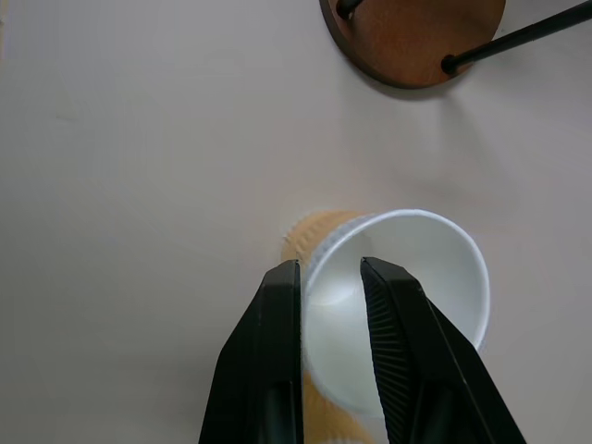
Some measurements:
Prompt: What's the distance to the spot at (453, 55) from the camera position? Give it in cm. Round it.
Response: 20 cm

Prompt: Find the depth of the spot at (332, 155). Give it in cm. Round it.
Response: 20 cm

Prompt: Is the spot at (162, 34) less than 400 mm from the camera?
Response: Yes

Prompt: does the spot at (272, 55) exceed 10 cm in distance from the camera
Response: Yes

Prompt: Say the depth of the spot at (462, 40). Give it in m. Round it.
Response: 0.20 m

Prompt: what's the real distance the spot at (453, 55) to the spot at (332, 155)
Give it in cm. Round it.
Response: 9 cm

